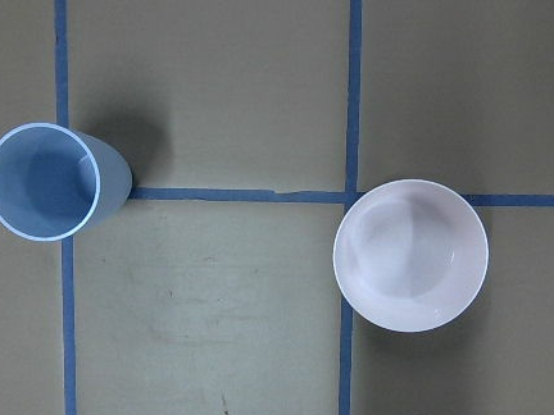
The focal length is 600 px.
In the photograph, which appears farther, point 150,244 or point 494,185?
point 150,244

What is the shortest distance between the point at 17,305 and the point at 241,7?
1.041 ft

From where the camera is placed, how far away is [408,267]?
0.491m

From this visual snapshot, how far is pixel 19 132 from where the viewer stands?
16.78 inches

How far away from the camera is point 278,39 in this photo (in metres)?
0.488

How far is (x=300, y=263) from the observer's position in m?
0.505

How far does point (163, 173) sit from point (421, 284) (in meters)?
0.234

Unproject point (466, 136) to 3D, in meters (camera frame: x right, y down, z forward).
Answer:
(0.154, -0.058, 0.482)

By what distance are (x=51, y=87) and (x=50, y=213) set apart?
0.354 feet

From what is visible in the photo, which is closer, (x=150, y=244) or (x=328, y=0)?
(x=328, y=0)

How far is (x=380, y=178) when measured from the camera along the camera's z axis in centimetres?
49.3

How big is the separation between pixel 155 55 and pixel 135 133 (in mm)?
66

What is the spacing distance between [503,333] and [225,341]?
0.238 meters

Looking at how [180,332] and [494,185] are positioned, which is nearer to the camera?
[494,185]

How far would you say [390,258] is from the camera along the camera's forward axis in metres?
0.492

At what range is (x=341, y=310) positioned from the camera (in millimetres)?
505

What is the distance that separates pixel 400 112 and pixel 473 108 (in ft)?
0.194

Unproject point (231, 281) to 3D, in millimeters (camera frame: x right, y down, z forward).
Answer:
(-38, 63, 512)

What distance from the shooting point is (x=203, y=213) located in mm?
509

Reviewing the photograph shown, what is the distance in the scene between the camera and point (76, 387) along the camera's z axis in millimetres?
533

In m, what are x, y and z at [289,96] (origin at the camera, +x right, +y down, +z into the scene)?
(0.010, -0.090, 0.493)
